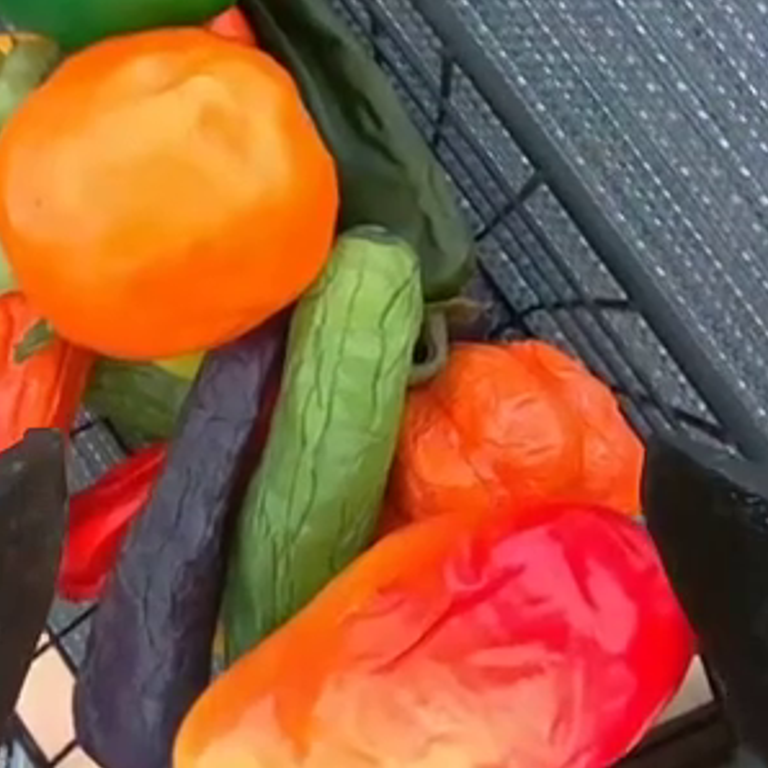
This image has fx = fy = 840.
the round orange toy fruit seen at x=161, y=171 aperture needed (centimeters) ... 6.8
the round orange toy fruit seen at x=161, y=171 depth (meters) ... 0.160
